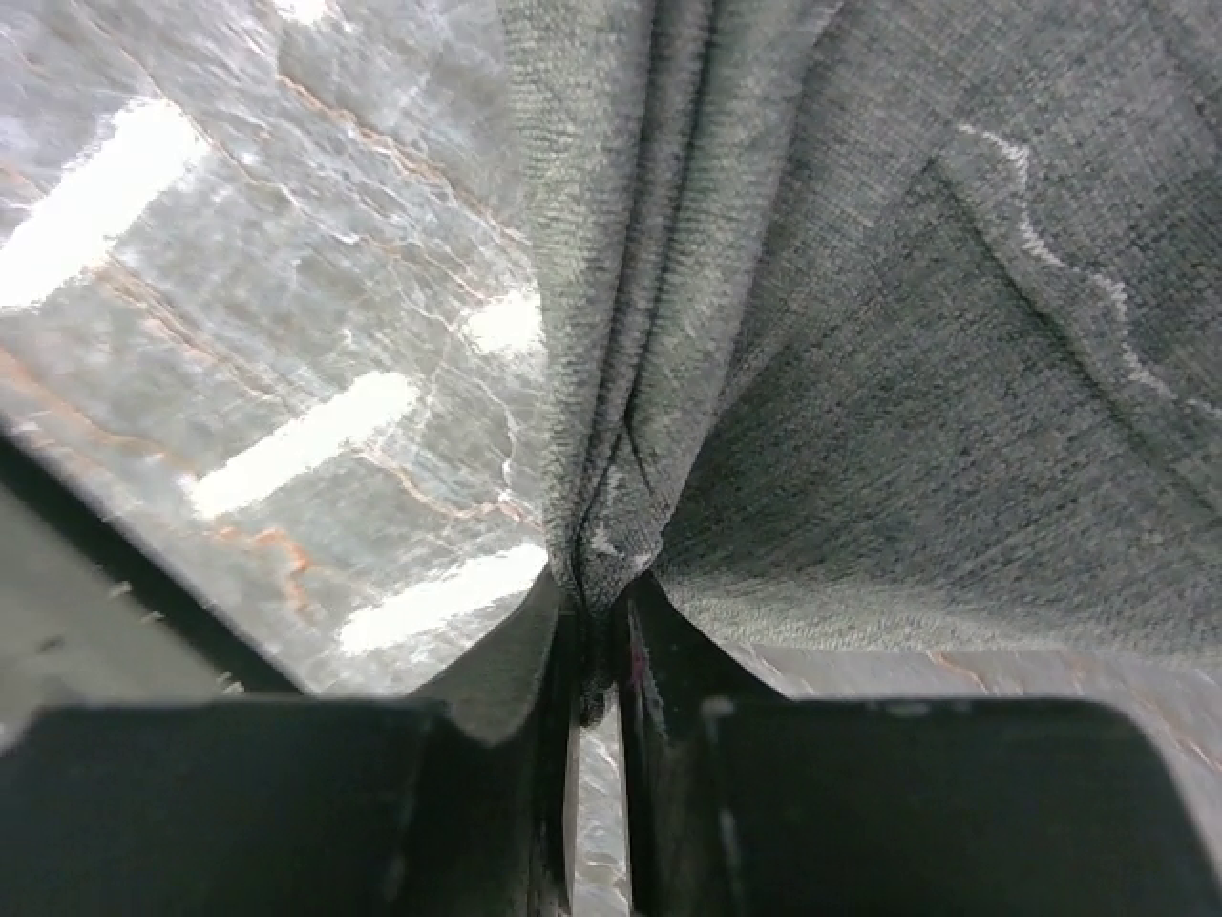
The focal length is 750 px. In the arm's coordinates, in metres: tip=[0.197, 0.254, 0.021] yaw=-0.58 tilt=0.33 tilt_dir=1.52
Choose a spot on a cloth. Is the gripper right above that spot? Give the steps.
Cloth: at (881, 256)
Spot straight below the gripper: (607, 527)
Gap right in the picture ≈ 0.042 m
Gap up in the picture ≈ 0.066 m
Picture right, in the arm's axes = (cos(yaw), sin(yaw)) = (cos(-0.58), sin(-0.58)) = (0.836, -0.548)
Picture up, in the arm's axes = (-sin(yaw), cos(yaw)) = (0.548, 0.836)
Move = gap right × picture right + gap up × picture up = 0.042 × (0.836, -0.548) + 0.066 × (0.548, 0.836) = (0.071, 0.032) m
Target = tip + move = (0.197, 0.254) + (0.071, 0.032) = (0.268, 0.286) m
Length of the move = √(0.071² + 0.032²) = 0.078 m
Lined up (within 0.02 m)? 0.078 ≥ 0.02, so no
